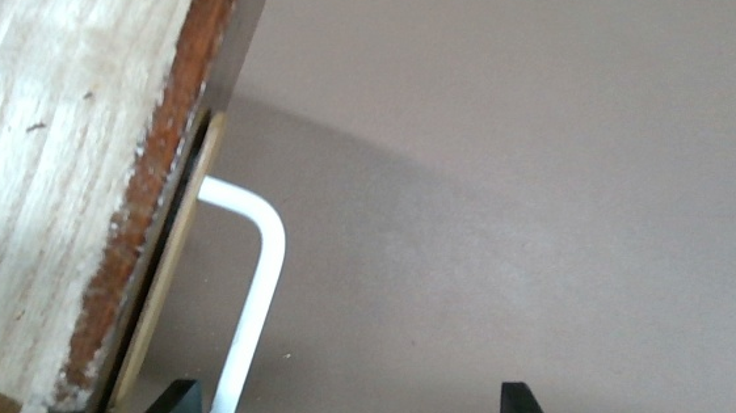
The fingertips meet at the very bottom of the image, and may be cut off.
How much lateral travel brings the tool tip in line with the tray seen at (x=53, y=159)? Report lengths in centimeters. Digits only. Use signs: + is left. 9.9
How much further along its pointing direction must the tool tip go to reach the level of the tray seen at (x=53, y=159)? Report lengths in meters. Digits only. 0.010
